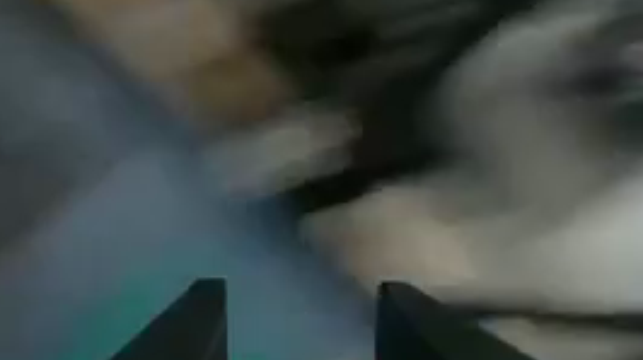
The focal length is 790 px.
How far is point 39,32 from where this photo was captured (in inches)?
21.58

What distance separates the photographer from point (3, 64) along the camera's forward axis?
50.0cm

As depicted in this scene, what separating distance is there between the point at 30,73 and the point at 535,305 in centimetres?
53.1

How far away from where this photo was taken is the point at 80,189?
497 millimetres

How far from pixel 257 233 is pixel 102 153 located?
0.490 feet

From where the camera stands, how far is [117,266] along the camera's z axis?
485mm

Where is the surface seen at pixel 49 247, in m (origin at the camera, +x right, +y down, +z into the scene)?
(-0.162, 0.040, 0.450)

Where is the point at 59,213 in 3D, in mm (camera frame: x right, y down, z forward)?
(-163, 21, 469)

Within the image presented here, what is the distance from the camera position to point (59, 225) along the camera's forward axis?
464mm

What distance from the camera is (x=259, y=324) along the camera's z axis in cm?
56.5

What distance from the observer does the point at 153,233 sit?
530 millimetres

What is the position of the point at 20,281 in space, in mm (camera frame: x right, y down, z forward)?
(-168, 56, 419)

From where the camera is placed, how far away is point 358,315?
2.217ft

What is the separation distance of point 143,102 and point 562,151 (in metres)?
0.982

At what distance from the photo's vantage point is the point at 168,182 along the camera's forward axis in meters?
0.572
